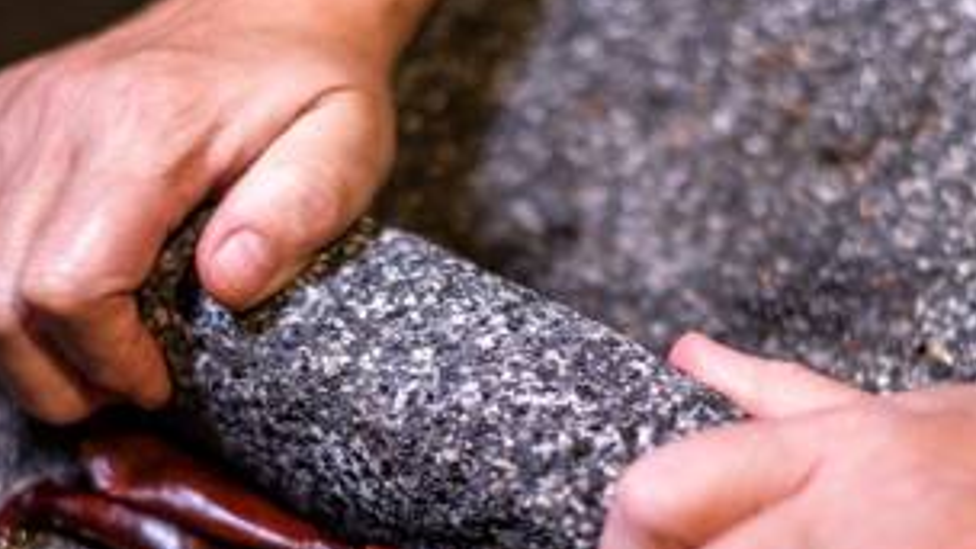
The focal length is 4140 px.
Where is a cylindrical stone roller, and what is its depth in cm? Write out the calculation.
Position in the image: (428, 412)
Edge pixels: (146, 309), (614, 476)
Apparent size = sqrt((614 - 146)^2 + (476 - 309)^2) = 497 px
True size ≈ 10.5 cm
Distance from the camera = focal length * true size / apparent size = 4140 * 10.5 / 497 = 87.5 cm
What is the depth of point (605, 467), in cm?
84.8
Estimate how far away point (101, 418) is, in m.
0.94
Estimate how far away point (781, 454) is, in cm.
82.0
